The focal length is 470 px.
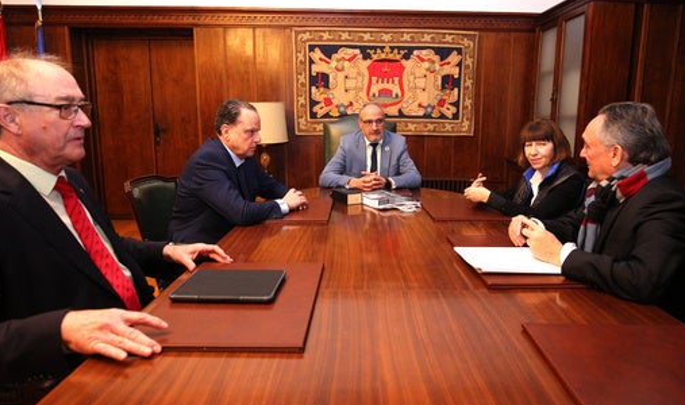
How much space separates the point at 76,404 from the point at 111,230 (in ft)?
3.04

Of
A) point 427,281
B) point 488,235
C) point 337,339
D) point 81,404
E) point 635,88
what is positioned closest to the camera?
point 81,404

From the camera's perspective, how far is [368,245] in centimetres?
173

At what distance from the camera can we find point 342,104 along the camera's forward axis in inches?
187

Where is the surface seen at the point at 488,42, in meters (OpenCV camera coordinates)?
(1.45, -1.59, 4.60)

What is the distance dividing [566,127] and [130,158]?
4424 mm

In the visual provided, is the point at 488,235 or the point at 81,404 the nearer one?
the point at 81,404

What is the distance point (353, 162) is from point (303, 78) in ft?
5.46

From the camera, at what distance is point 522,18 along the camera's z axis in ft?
14.8

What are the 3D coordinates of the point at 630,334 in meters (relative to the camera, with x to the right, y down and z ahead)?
(0.61, 0.28, 0.98)

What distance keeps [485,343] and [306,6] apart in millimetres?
4296

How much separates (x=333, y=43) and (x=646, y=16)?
264 cm

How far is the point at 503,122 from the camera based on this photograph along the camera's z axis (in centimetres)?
476

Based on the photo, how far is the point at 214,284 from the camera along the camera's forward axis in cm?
126

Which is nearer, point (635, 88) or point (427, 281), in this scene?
point (427, 281)

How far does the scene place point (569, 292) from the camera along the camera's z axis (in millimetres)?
1265

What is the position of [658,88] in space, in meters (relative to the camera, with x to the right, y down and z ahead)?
(2.33, -0.84, 3.37)

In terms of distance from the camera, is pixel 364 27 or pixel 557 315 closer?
pixel 557 315

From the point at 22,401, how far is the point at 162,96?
461 centimetres

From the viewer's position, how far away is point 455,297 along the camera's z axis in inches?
48.3

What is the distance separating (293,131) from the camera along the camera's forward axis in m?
4.80

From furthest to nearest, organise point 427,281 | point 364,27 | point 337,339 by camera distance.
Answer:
point 364,27 > point 427,281 > point 337,339

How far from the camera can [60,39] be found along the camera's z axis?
15.4ft
